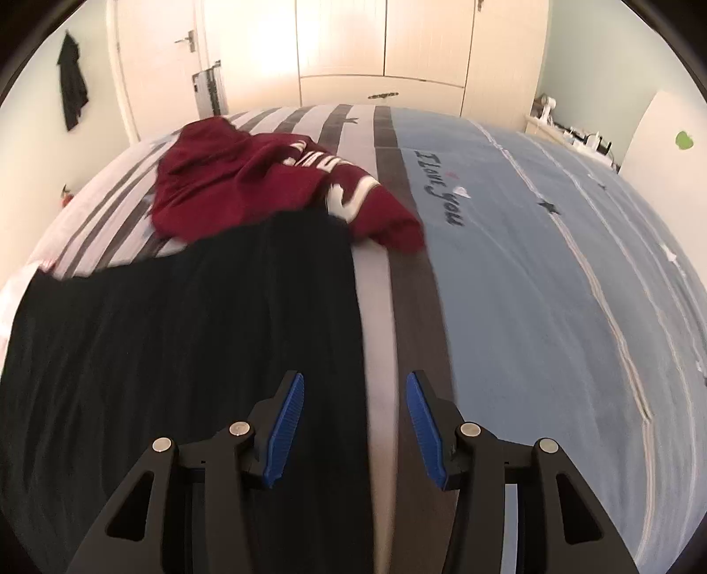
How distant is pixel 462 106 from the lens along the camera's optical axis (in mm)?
933

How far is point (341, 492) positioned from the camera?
0.12 meters

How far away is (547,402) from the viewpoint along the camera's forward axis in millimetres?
152

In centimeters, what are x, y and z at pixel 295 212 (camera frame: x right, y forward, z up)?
(-5.0, 21.8, 7.8)

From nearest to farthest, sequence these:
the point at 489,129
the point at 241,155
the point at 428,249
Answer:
the point at 428,249 → the point at 241,155 → the point at 489,129

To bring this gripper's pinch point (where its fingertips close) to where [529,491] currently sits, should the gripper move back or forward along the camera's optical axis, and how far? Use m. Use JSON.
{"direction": "back", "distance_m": 0.077}

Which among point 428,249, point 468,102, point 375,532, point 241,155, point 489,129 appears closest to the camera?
point 375,532

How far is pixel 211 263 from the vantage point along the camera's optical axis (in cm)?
20.7

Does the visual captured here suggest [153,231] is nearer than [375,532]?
No

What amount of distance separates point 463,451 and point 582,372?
183mm

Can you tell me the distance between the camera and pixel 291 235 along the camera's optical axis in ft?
0.69

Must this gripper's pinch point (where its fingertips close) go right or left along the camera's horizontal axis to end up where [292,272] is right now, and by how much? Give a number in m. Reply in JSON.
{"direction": "left", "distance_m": 0.047}

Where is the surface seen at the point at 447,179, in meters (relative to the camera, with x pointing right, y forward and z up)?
(0.123, 0.320, 0.167)

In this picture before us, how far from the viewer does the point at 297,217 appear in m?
0.22

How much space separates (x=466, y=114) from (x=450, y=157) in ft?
3.12

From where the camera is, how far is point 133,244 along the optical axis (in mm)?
247

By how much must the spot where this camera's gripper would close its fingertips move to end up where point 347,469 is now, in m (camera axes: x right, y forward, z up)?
(-0.005, 0.003, -0.054)

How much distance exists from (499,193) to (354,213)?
23.0 centimetres

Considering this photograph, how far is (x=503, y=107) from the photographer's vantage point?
88.3 centimetres

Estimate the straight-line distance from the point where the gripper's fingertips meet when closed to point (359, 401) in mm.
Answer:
34

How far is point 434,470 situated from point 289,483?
0.10m

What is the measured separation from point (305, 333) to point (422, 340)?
7.9 centimetres

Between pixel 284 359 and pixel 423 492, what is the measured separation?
11.9 cm

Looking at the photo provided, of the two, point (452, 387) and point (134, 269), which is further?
point (134, 269)

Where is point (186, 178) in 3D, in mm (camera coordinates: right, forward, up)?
(-197, 253, 149)

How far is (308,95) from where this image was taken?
0.97 metres
